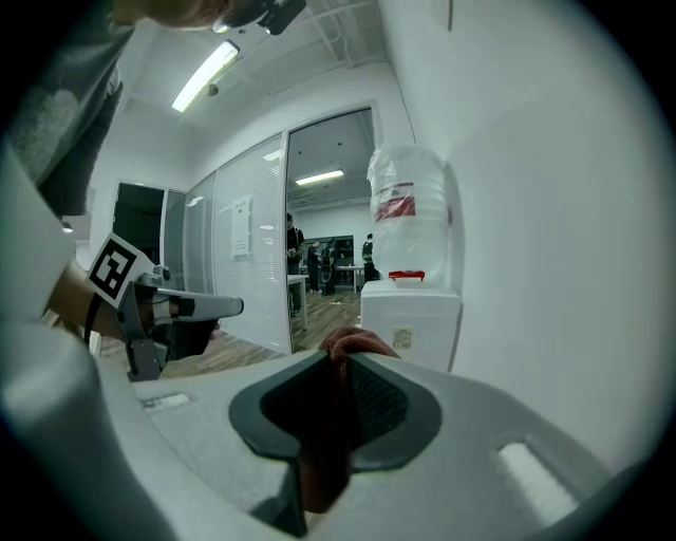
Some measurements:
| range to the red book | Red book not found. |
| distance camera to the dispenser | 1.3 feet. |
